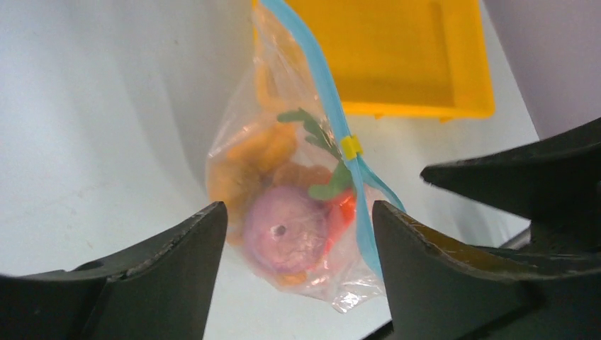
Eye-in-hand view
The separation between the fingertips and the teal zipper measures 0.069 metres.
